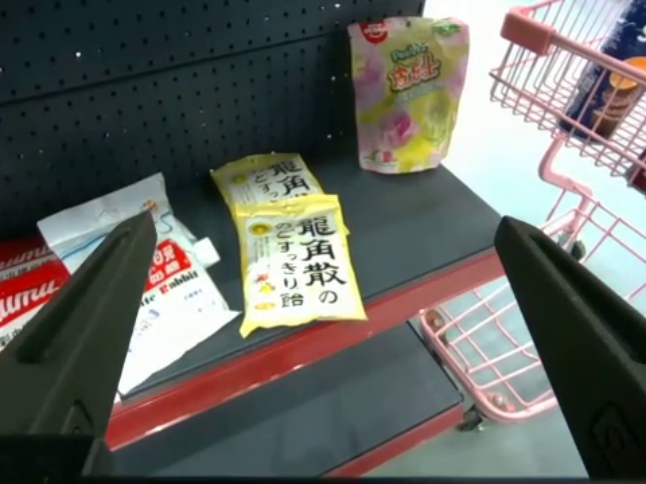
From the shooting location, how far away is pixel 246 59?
1.788ft

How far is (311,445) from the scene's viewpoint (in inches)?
29.96

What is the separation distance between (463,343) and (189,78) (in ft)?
2.778

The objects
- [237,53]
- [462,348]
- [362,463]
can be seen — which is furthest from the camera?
[462,348]

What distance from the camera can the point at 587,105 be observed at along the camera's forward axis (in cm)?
52.8

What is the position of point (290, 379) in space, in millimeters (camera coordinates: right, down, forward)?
(-63, 266, 838)

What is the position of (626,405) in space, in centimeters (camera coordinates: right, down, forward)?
(5.3, 2.9, 8.0)

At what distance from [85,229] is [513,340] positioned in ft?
3.194

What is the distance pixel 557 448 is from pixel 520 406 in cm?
10.0

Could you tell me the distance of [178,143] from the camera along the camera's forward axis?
575 mm

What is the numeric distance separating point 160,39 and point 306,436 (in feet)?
2.155

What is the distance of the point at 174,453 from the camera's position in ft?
2.401

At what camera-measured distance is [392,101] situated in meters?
0.596

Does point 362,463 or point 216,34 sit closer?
point 216,34

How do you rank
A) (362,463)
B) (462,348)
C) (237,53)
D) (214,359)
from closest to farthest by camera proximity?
(214,359) < (237,53) < (362,463) < (462,348)

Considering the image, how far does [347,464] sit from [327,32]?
67.6cm

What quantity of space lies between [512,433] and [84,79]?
982mm

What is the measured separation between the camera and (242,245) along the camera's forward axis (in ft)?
1.692

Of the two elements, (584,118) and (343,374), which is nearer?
(584,118)

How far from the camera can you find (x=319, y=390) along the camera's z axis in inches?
32.49

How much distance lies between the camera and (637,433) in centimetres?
7.7

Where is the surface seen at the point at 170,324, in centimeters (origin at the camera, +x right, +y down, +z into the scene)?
(-15.5, 8.4, 43.5)
